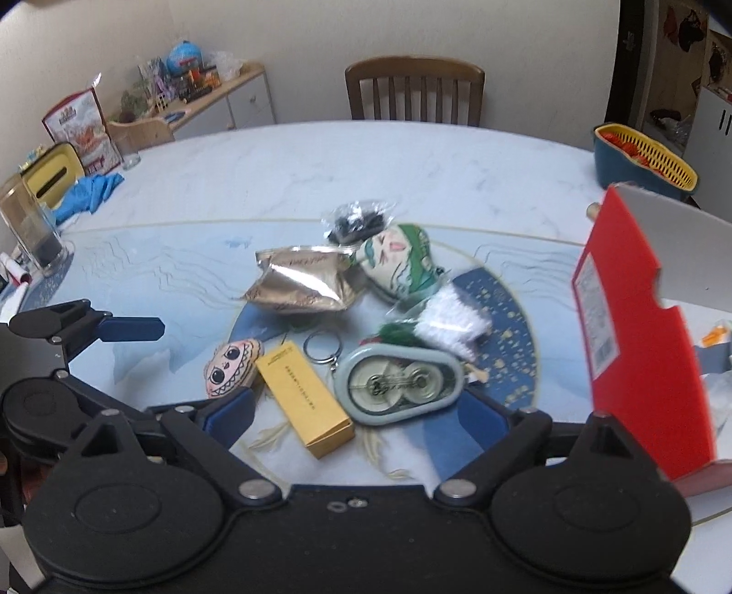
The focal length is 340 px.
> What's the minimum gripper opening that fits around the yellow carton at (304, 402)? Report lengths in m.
That'd be about 0.031 m.
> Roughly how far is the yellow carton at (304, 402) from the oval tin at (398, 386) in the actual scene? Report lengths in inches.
The distance is about 2.3 in.
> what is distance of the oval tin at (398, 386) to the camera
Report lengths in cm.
Roughly 20.8 cm from the viewpoint.
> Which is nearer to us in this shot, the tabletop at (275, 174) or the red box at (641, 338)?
It looks like the red box is nearer.
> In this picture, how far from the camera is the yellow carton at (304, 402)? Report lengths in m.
Somewhere near 0.196 m.
